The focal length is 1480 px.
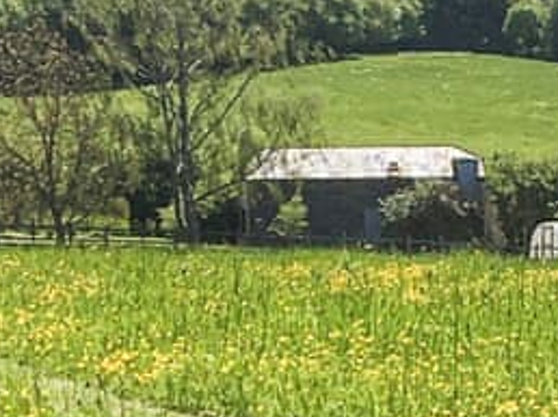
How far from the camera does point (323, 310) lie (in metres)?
29.0

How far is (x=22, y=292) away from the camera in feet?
107

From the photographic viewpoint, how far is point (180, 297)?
103 ft

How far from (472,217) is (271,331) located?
37.9m

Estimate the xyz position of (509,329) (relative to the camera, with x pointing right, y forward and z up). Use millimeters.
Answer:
(4039, 26030, -2121)

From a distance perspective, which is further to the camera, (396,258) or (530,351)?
(396,258)

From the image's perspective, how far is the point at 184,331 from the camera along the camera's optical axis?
1038 inches

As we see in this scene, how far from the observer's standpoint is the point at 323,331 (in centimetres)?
2616

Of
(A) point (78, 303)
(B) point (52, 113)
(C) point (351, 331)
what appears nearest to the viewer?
(C) point (351, 331)

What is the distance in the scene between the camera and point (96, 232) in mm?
65375

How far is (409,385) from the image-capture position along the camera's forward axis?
20492mm

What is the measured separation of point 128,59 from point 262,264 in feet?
82.4

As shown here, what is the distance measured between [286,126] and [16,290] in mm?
33533

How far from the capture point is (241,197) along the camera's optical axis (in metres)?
65.2

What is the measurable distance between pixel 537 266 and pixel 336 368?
19.3m

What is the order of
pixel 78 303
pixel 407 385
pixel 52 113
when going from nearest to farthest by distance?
pixel 407 385
pixel 78 303
pixel 52 113

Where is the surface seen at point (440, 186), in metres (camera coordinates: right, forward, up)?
(6.89, 63.21, 0.92)

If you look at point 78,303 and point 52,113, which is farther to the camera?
point 52,113

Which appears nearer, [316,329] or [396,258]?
[316,329]

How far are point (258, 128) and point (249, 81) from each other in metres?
2.37

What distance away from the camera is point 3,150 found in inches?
2423

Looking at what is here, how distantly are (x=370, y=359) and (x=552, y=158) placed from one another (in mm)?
45105

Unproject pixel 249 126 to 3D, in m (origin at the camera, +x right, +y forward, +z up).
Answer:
(-1.29, 65.41, 3.63)
